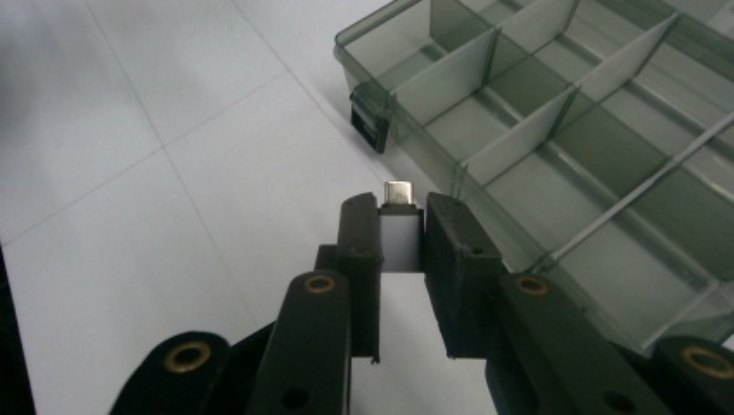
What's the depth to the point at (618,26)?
About 21.8 cm

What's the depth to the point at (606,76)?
About 17.5 cm

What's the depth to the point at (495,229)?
About 15.1 cm

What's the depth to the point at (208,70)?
About 25.3 cm

